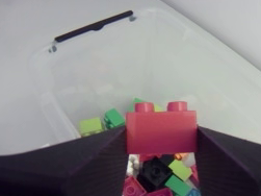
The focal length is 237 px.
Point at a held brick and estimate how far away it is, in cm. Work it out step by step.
Location: (161, 125)
Endpoints: (160, 111), (162, 155)
Apparent size = sqrt((162 - 160)**2 + (155 - 111)**2) = 44 px
Physical size ~ 2.0 cm
Depth = focal length * physical size / apparent size = 237 * 2.0 / 44 = 10.8 cm
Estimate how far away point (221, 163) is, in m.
0.065
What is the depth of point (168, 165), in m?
0.304
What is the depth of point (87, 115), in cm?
33.0
